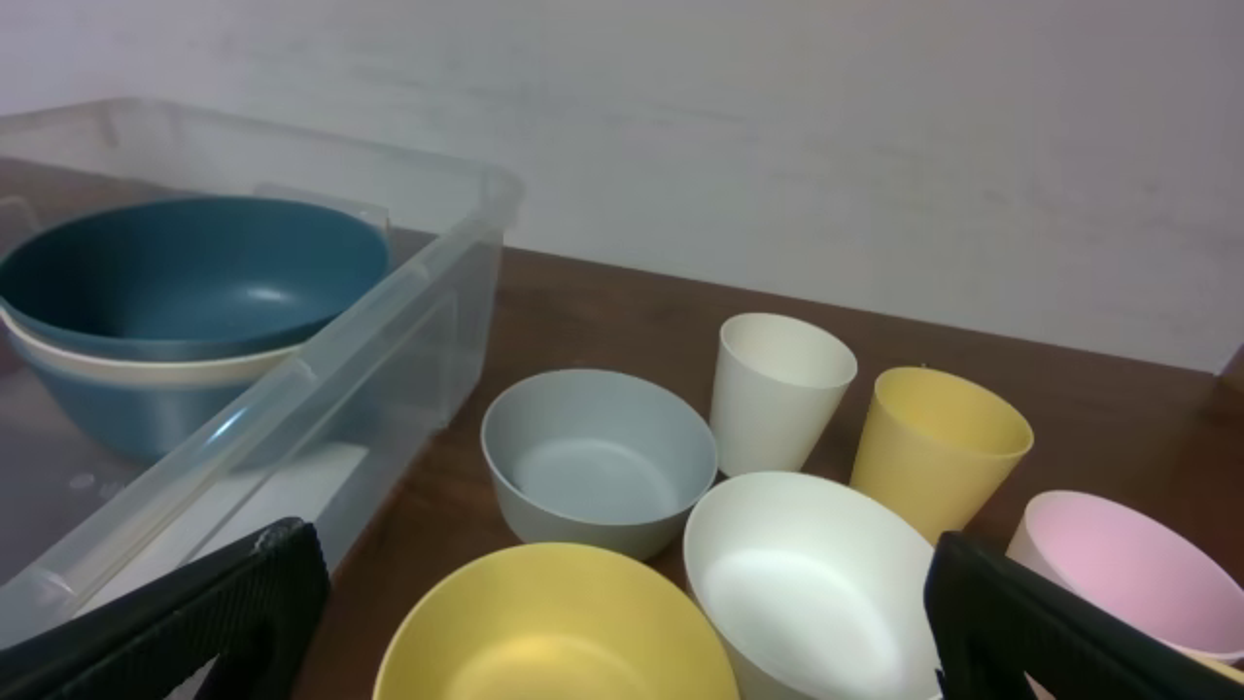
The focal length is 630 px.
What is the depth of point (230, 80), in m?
0.57
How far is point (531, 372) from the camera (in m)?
0.44
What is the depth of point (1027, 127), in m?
0.52
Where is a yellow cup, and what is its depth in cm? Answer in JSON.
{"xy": [939, 473], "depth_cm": 29.8}
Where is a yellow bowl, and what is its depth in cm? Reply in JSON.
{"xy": [554, 623], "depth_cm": 26.2}
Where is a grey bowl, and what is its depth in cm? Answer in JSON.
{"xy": [597, 444], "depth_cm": 38.1}
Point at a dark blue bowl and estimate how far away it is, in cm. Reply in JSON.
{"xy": [208, 279], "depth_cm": 37.1}
